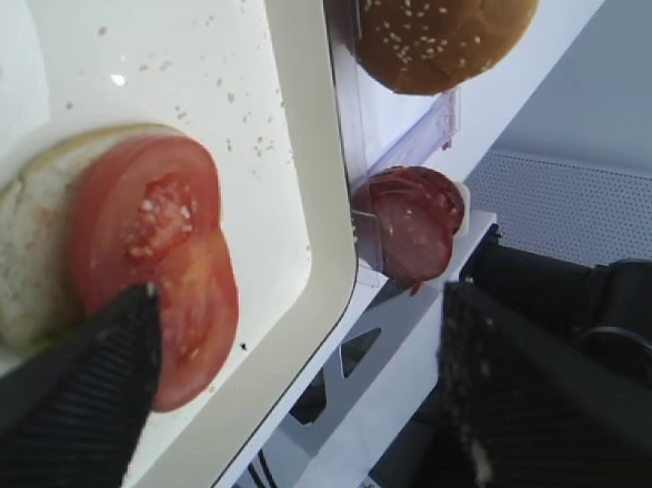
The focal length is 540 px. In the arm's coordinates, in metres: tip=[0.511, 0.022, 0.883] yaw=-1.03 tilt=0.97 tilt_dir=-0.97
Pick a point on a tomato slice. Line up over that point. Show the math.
Tomato slice: at (151, 255)
Where the gripper would land: (114, 255)
Offset right in the picture: about 0.012 m
Offset up in the picture: about -0.005 m
Picture right, in the arm's axes = (cos(yaw), sin(yaw)) = (cos(-1.03), sin(-1.03)) = (0.515, -0.857)
Picture up, in the arm's axes = (-sin(yaw), cos(yaw)) = (0.857, 0.515)
Move = offset right * picture right + offset up * picture up = 0.012 * (0.515, -0.857) + (-0.005) * (0.857, 0.515) = (0.002, -0.013) m
Target = tip + move = (0.511, 0.022) + (0.002, -0.013) = (0.513, 0.009) m
Length of the move = sqrt(0.002^2 + (-0.013)^2) = 0.013 m
Lined up before the move (within 0.02 m)? 0.013 < 0.02, so yes
